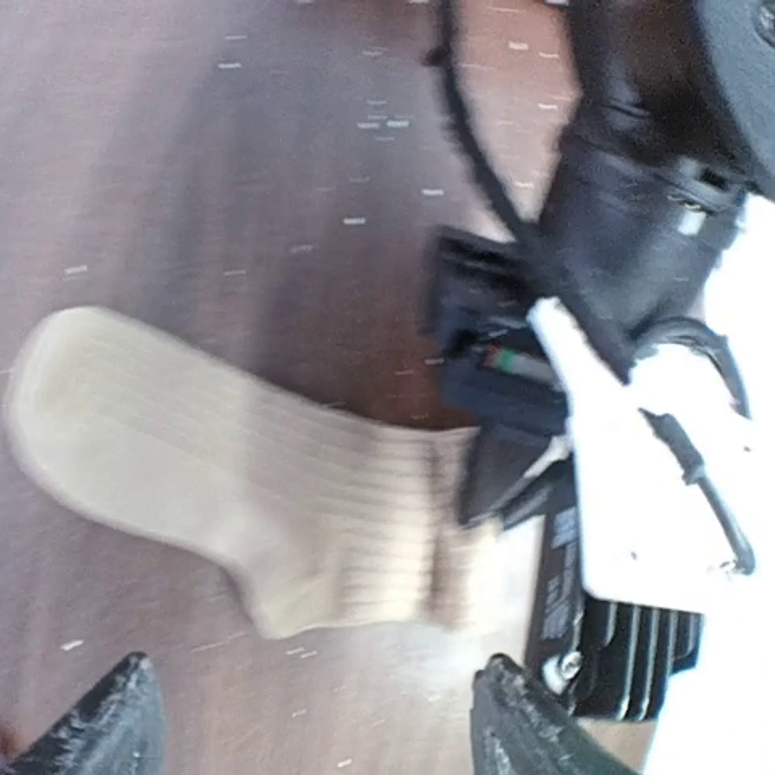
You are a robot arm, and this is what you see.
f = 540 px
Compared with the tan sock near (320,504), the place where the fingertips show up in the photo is lower.
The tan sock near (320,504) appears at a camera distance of 8 inches.
